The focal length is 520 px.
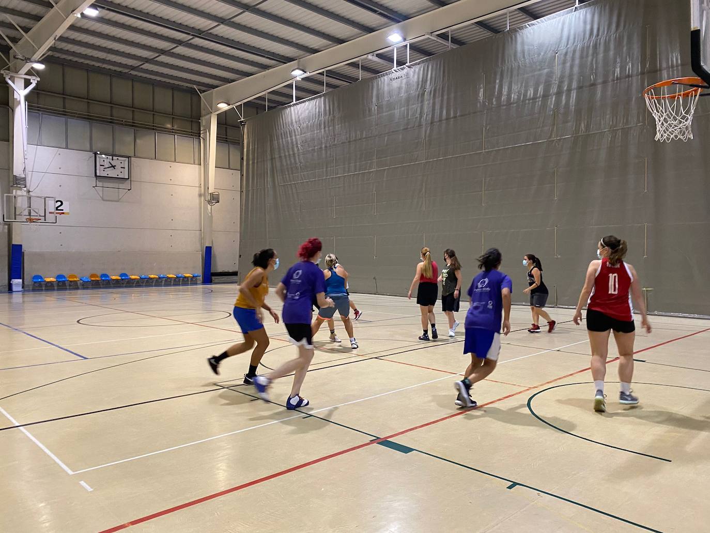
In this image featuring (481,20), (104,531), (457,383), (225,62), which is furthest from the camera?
(225,62)

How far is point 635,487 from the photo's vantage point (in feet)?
11.6

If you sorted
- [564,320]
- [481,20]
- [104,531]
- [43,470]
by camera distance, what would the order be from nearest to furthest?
[104,531] < [43,470] < [564,320] < [481,20]

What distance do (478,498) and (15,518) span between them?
287cm

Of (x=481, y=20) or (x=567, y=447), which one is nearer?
(x=567, y=447)

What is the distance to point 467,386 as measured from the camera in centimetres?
535

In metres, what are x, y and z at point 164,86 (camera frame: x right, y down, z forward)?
(-10.55, -9.96, 28.53)

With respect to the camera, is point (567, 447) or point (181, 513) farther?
point (567, 447)

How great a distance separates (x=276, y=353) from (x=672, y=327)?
913 centimetres

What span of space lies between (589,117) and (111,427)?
596 inches

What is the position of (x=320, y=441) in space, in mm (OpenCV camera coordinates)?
(-301, 1506, 4453)

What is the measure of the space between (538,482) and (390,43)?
746 inches

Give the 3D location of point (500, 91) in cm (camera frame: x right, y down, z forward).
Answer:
(488, -586, 1734)

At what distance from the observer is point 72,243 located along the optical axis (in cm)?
2555

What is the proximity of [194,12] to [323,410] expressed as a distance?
61.2 feet

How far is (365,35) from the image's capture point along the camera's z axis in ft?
68.1

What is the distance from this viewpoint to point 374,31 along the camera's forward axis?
68.0 ft

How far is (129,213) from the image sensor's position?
27.4 metres

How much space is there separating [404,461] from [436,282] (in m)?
6.30

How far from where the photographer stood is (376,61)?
24.0m

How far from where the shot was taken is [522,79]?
660 inches

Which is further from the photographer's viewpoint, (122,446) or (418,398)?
(418,398)

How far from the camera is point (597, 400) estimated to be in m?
5.20
